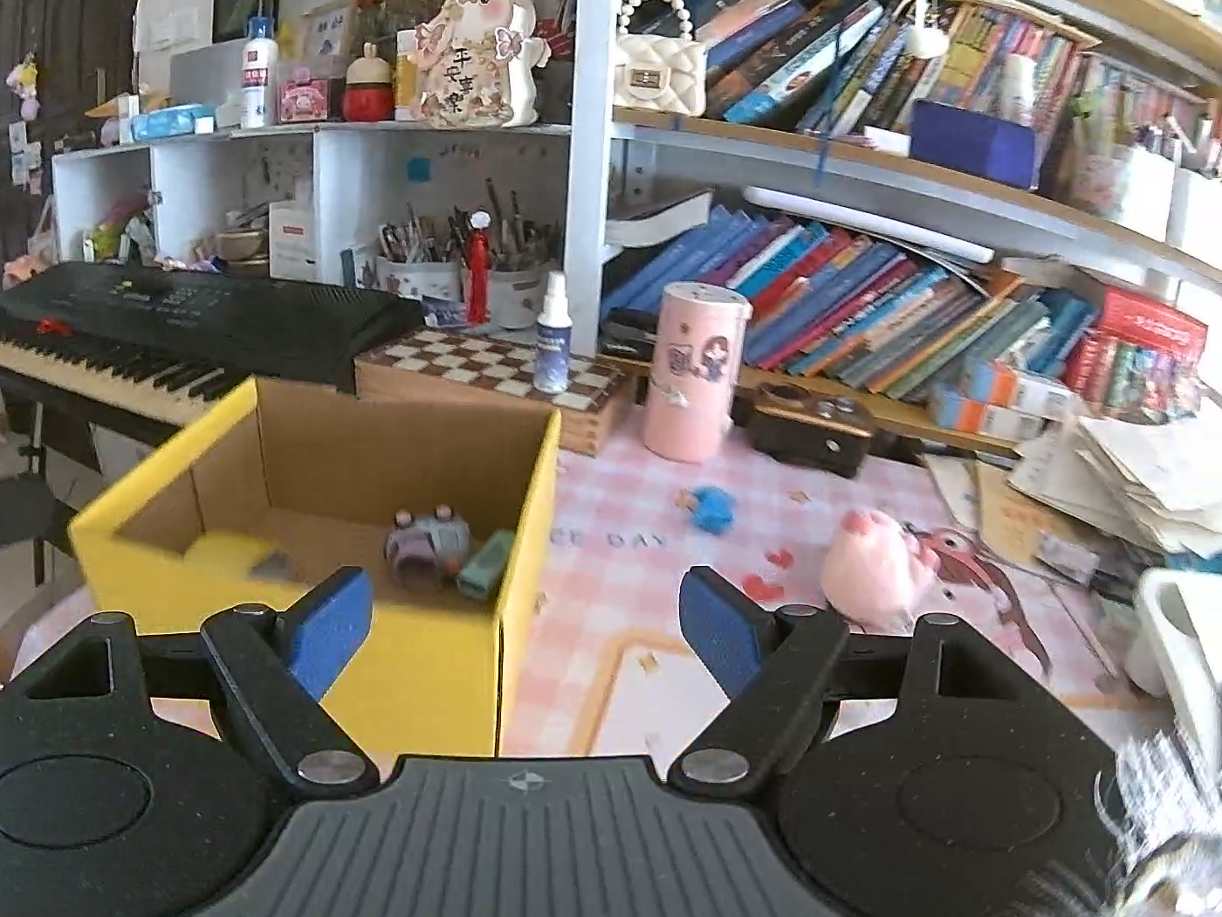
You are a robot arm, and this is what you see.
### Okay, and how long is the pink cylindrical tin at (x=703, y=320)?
17.2 cm

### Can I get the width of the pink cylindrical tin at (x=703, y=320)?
8.2 cm

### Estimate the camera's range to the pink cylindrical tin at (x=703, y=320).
57.4 cm

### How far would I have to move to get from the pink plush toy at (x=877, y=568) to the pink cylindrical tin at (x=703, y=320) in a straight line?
27.7 cm

